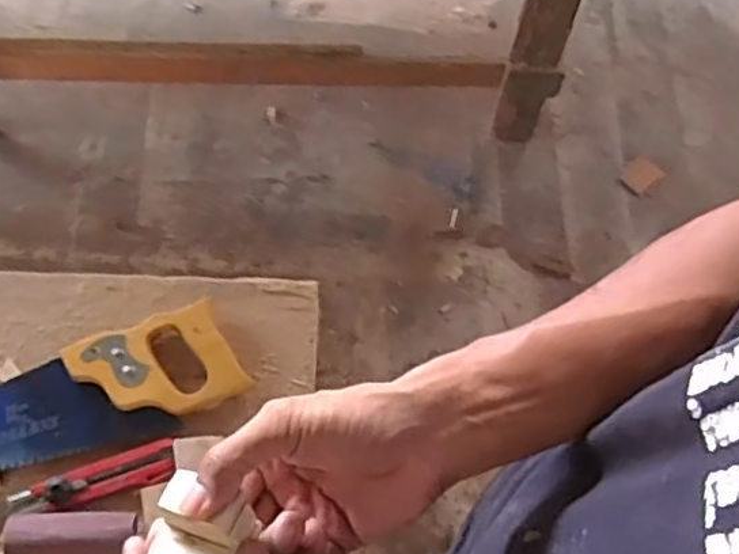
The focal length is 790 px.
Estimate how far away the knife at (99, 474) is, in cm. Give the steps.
Edge pixels: (10, 513), (173, 451)
Actual span across the view ≈ 14.5 cm
Span in pixels = √((173 - 10)² + (513 - 451)²) = 174 px
Distance from the camera = focal length × actual span / span in pixels = 790 × 14.5 / 174 = 65.8 cm
